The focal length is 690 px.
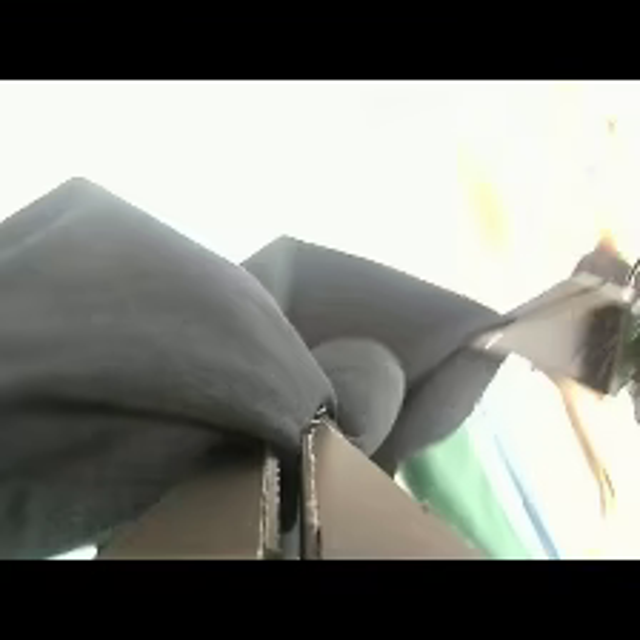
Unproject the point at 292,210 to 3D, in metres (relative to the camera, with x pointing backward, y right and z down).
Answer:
(-0.857, -0.007, -0.151)

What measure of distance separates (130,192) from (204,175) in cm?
11.9

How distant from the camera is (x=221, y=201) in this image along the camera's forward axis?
0.754 meters

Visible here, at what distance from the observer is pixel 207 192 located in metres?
0.742

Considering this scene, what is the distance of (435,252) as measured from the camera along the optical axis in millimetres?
1130

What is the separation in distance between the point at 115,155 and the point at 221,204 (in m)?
0.135

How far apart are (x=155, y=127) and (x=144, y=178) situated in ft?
0.257

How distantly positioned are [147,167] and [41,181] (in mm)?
130

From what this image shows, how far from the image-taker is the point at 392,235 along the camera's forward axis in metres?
1.035

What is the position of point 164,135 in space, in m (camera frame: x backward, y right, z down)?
(-0.724, -0.141, -0.206)

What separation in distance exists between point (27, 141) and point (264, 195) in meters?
0.305

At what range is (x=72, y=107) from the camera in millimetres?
641

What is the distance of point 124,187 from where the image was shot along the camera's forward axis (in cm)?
64.9

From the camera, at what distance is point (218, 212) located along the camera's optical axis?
2.439 ft

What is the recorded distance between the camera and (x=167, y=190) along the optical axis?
0.693 metres

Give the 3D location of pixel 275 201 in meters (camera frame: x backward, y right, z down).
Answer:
(-0.836, -0.028, -0.158)

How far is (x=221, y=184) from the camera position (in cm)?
76.7
